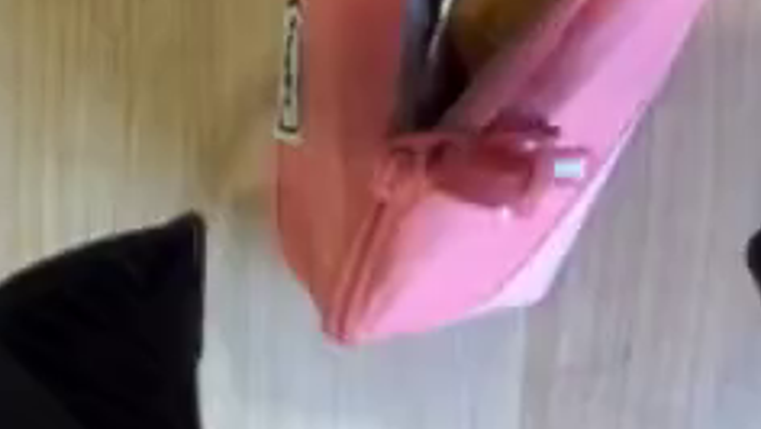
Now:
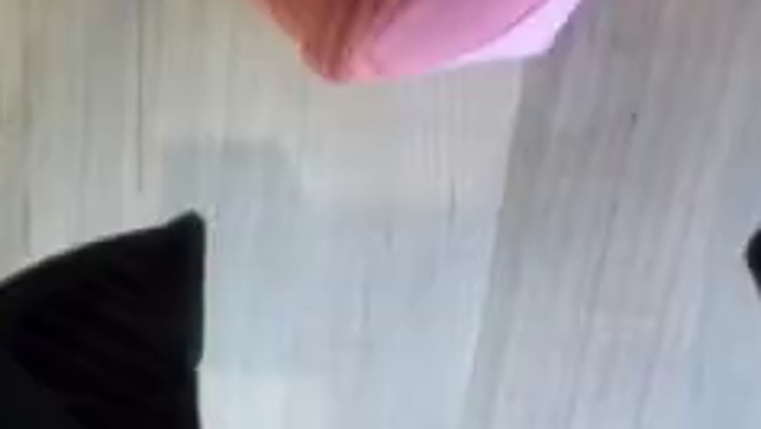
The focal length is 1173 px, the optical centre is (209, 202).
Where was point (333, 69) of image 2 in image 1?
[341, 336]
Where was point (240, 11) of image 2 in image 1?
[275, 281]
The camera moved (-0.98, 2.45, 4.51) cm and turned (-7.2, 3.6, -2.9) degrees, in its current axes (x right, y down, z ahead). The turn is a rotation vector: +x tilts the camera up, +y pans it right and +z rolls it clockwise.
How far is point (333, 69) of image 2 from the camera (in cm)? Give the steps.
In image 1: (341, 336)
Lens distortion: small
Without the rotation = (341, 336) rotated by (7.2, -3.6, 2.9) degrees = (263, 192)
Parallax in y = 192 - 69 = 123 px
Pixels from centre = 192 - 202 = -10 px
Depth = (focal length * move down - pixels from centre * move ahead) / parallax = (1173 * 2.45 - (-10) * 4.51) / 123 = (2873.85 - (-45.1)) / 123 = 2918.95 / 123 = 23.7 cm
